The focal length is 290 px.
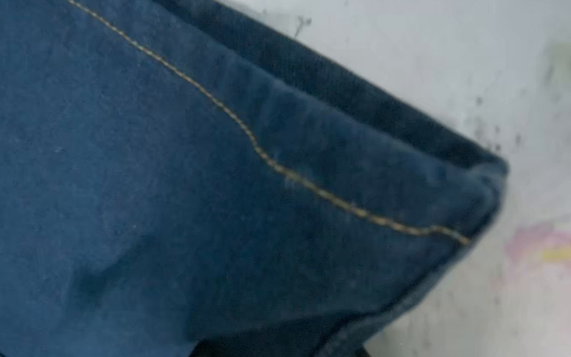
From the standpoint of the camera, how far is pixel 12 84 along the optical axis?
103mm

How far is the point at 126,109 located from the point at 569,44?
0.397 ft

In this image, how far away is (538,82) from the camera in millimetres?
74

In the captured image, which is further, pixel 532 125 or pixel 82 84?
pixel 82 84

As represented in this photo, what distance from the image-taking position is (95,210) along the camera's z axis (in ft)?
0.322

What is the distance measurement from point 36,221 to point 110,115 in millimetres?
50

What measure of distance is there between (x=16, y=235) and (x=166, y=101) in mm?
81

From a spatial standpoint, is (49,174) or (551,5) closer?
(551,5)

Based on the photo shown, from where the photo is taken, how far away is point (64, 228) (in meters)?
0.102

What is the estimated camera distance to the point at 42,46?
0.100 m

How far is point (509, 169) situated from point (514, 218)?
1.3 centimetres

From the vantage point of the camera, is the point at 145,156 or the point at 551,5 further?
the point at 145,156

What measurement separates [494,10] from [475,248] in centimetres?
5.7

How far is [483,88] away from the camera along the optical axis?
0.077 m

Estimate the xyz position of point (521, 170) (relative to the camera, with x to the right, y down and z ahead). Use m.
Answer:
(0.061, -0.002, 0.078)

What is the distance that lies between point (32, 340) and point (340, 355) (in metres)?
0.123

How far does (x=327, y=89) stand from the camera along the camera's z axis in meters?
0.085

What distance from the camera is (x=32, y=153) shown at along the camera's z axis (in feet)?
0.337

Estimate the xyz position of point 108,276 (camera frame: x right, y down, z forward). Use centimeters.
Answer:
(-6.3, 3.3, 9.9)

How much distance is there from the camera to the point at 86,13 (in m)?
0.096

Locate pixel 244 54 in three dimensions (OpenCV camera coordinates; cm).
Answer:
(-1.3, -3.5, 8.8)
